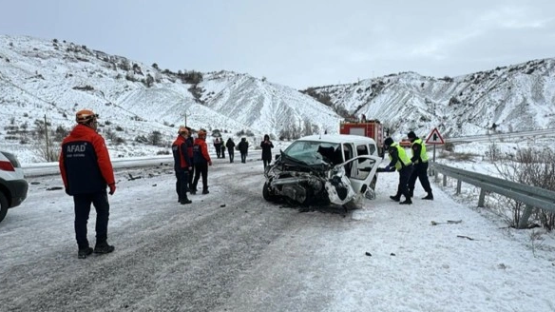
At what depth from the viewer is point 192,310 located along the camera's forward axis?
3.06 m

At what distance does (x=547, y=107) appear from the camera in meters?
58.2

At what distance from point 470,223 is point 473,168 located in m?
11.6

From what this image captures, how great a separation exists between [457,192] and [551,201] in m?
4.92

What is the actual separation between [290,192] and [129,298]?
461 centimetres

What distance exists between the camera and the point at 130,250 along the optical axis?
467cm

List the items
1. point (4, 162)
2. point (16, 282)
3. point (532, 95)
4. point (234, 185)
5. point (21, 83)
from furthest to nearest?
point (532, 95)
point (21, 83)
point (234, 185)
point (4, 162)
point (16, 282)

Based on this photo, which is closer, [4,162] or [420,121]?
[4,162]

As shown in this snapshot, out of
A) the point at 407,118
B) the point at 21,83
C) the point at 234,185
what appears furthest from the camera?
the point at 407,118

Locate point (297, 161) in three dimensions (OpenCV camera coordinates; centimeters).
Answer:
(48, 13, 789)

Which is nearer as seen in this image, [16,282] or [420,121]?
[16,282]

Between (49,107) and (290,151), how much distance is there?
43.6m

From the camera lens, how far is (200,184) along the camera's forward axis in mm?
11457

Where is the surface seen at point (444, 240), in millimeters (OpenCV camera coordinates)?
(2604, 1313, 5145)

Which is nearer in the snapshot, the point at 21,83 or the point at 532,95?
the point at 21,83

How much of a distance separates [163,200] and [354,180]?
4609mm

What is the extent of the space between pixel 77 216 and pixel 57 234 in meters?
1.42

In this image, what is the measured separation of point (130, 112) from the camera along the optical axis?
50.3 metres

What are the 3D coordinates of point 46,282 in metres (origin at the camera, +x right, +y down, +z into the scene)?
(-2.41, 1.33, 3.63)

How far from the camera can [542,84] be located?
64339 millimetres

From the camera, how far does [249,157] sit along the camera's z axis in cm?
2578

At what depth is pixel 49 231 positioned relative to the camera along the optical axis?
5599mm

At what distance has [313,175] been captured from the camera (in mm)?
7396
